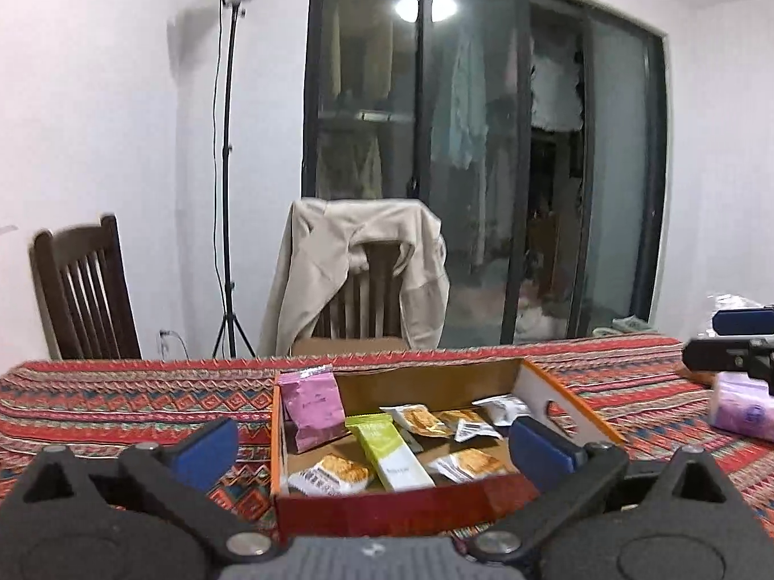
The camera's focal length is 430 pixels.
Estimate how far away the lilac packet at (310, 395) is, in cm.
48.7
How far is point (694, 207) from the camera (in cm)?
218.9
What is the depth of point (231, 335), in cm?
177.3
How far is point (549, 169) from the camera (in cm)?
247.6
